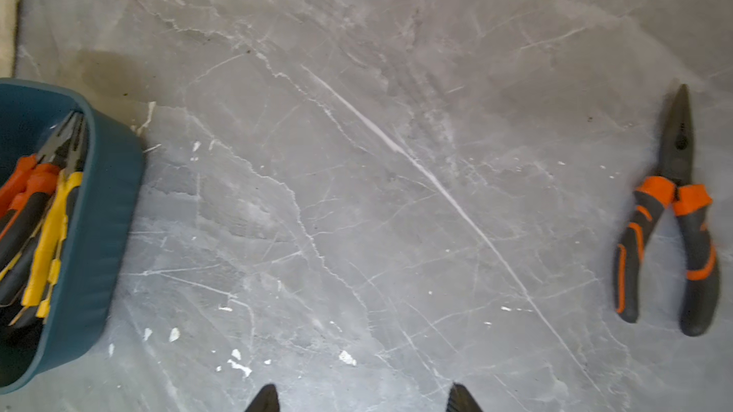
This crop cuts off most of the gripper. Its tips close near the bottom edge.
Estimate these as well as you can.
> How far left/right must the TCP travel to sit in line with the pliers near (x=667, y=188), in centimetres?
right: 21.3 centimetres
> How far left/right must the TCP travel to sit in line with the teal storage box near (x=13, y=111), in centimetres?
left: 32.6 centimetres
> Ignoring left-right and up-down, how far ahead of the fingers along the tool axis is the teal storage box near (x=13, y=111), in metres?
about 0.264 metres
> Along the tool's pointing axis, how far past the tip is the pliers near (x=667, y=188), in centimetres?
about 15.7 centimetres
